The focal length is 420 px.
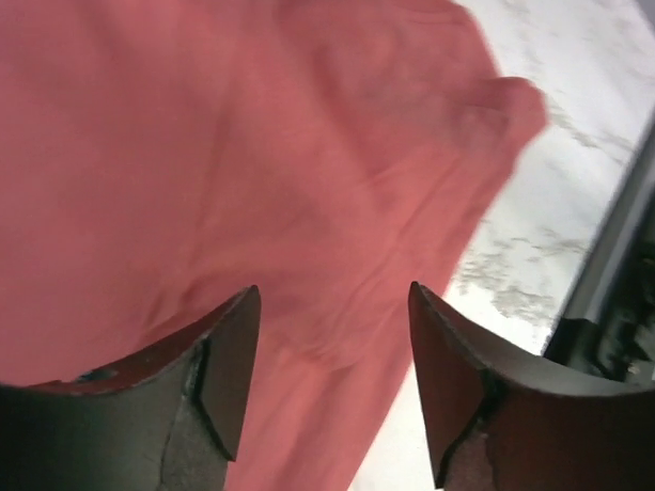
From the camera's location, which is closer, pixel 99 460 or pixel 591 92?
pixel 99 460

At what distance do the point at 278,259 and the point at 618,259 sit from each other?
29.2 cm

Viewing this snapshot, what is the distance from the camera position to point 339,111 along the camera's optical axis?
25.1 cm

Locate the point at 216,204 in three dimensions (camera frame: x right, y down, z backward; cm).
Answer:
(-5.7, -2.1, -21.5)

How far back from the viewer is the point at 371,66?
0.26 m

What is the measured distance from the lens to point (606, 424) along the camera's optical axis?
1.75 inches

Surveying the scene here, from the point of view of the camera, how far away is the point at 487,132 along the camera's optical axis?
0.983 ft

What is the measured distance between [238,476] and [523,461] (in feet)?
0.59

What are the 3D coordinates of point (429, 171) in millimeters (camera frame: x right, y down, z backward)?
(67, -49, -274)

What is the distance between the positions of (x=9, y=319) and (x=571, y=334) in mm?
345

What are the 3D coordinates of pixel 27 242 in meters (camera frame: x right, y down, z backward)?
(-0.128, -0.001, -0.179)

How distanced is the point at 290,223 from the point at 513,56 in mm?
233

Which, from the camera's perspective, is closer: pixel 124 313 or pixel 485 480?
pixel 485 480

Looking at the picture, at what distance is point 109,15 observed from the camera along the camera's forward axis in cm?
20.4

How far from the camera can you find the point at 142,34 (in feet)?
0.69

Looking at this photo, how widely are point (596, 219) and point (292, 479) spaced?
30.8 centimetres

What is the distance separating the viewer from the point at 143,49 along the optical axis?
20.9cm

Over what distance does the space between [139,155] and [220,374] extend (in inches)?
5.66

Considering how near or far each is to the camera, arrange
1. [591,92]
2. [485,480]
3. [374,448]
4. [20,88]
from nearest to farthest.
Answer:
[485,480] → [20,88] → [374,448] → [591,92]

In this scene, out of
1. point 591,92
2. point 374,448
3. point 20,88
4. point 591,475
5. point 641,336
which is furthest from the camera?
point 591,92

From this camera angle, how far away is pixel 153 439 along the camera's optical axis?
6.4 cm

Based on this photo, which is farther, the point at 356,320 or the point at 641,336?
the point at 641,336

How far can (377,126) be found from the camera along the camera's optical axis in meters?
0.26
